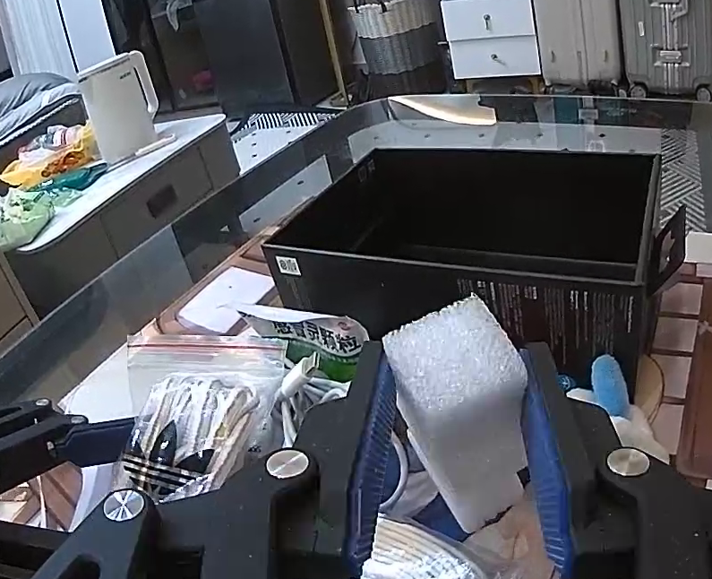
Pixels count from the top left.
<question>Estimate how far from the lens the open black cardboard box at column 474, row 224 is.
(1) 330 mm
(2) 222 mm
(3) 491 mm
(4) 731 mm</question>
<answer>(1)</answer>
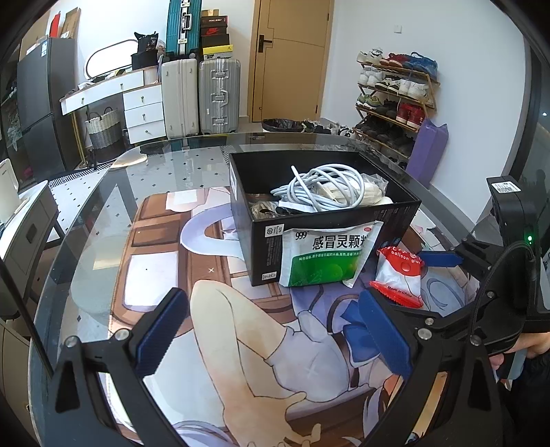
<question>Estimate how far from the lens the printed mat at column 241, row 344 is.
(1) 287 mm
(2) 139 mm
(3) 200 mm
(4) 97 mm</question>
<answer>(2)</answer>
